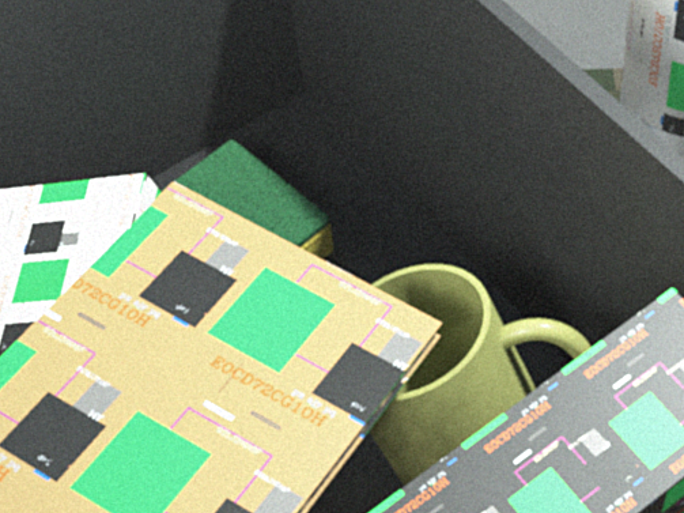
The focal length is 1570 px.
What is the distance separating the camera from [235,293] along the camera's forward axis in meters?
0.71

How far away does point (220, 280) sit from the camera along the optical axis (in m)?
0.71

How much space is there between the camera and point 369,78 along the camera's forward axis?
2.900 ft

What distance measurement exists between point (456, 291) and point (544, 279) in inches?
3.48

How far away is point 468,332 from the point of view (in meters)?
0.78

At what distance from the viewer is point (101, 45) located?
2.812 ft

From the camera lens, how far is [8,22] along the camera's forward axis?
80.8 centimetres

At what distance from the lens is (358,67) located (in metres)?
0.89

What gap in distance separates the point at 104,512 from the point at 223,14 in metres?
0.35

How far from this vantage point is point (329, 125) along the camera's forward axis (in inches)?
38.16

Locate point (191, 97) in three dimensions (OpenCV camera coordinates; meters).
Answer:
(-0.089, -0.094, 0.928)

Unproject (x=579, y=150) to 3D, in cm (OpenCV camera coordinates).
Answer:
(10.9, -4.9, 71.1)

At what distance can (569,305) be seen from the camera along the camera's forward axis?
81.3 cm

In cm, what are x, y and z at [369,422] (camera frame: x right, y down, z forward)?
(1.2, 7.2, 67.9)
